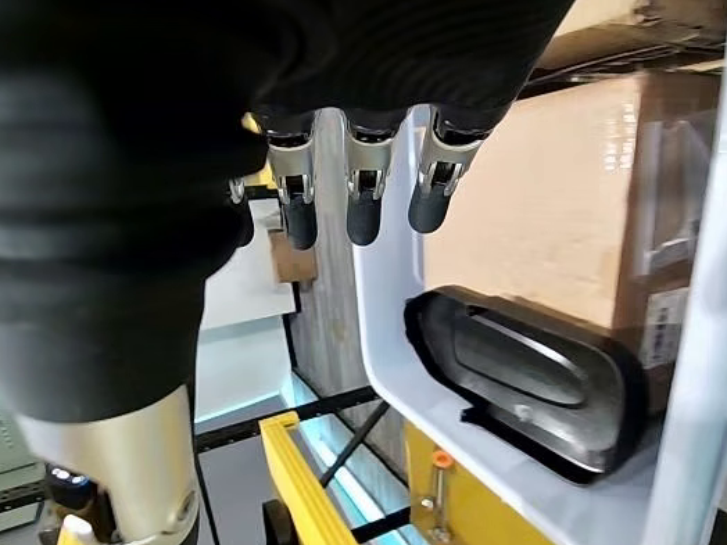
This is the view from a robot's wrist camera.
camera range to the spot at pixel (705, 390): 22.6 cm
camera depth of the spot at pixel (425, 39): 7.1 cm
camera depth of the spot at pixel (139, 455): 6.6 cm
